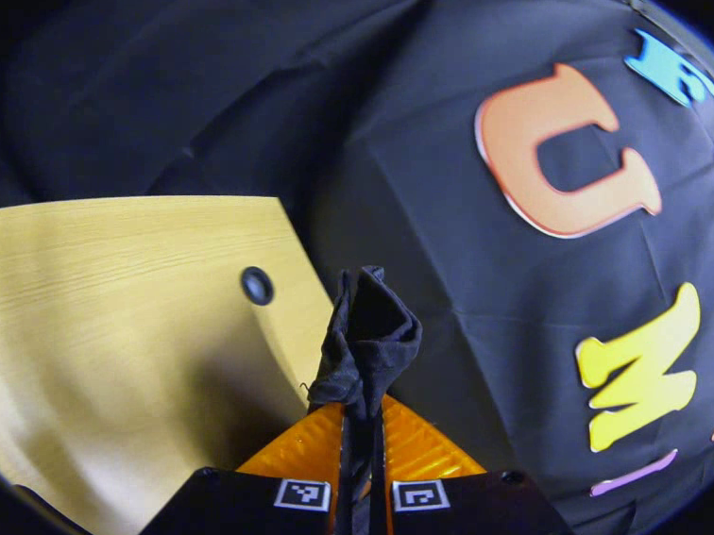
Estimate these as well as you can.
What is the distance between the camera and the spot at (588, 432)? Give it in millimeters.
Approx. 366 millimeters.

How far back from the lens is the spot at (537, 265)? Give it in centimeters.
Approx. 38.1 centimeters.

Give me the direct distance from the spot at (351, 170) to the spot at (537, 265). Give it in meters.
Approx. 0.321 meters.

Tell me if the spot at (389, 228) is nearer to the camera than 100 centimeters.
Yes.

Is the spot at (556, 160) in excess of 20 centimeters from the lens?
Yes.

